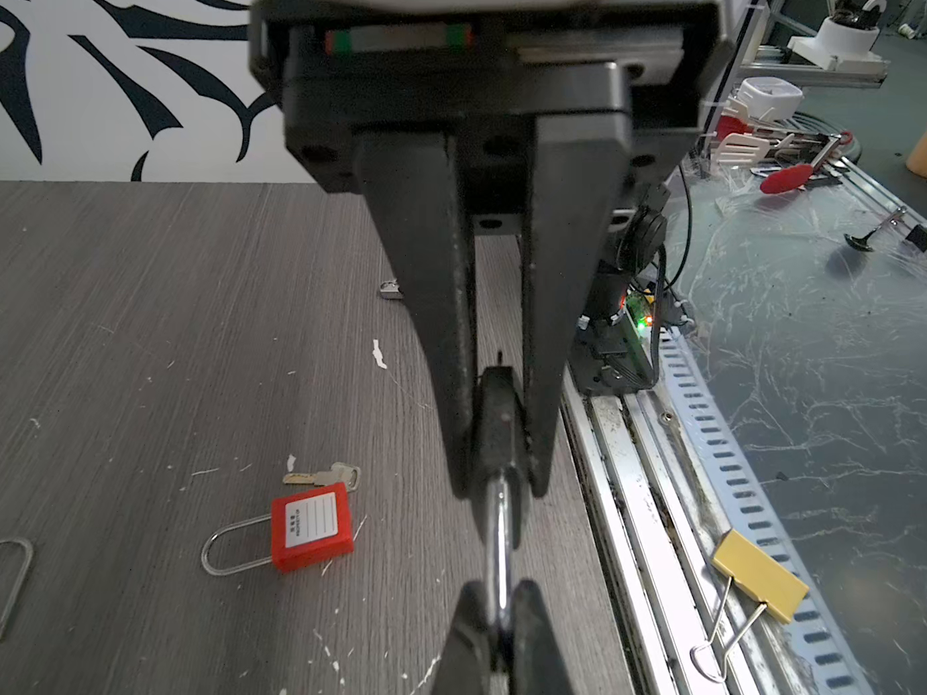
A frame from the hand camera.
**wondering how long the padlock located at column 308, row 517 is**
97 millimetres

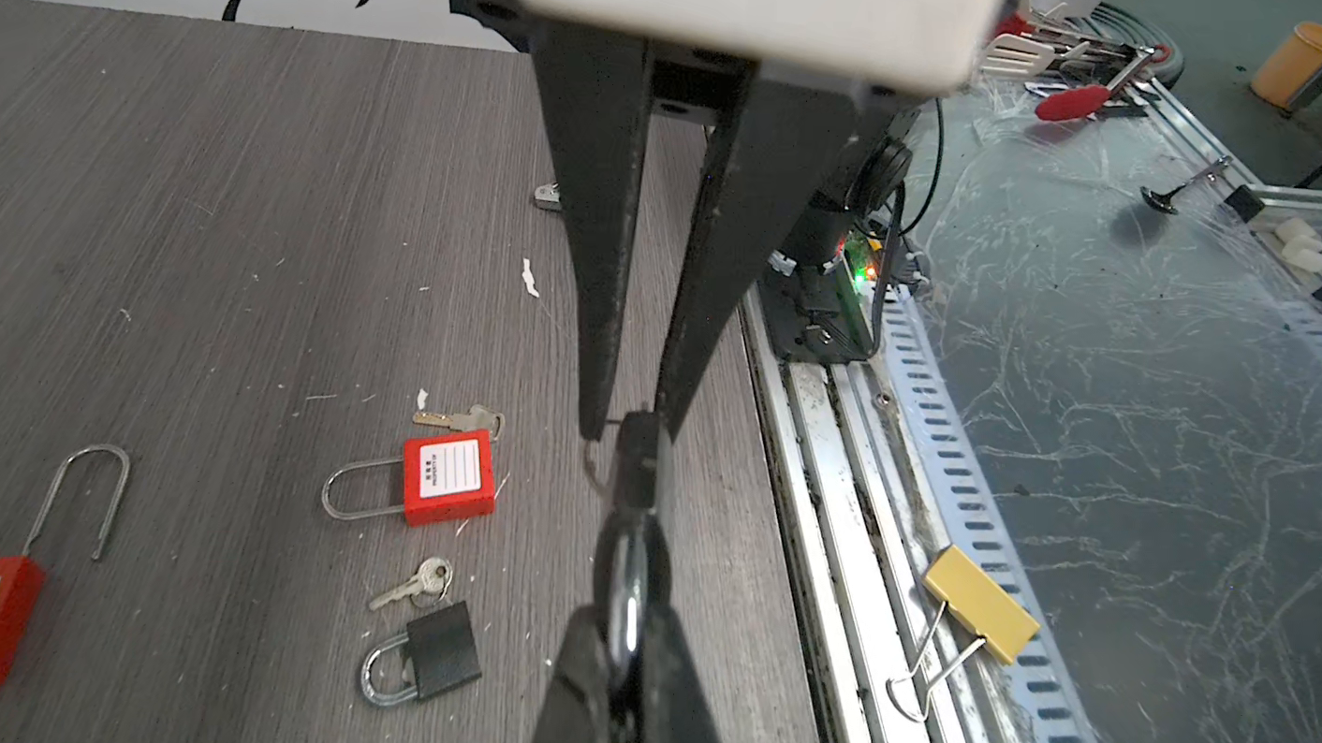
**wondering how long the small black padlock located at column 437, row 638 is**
55 millimetres

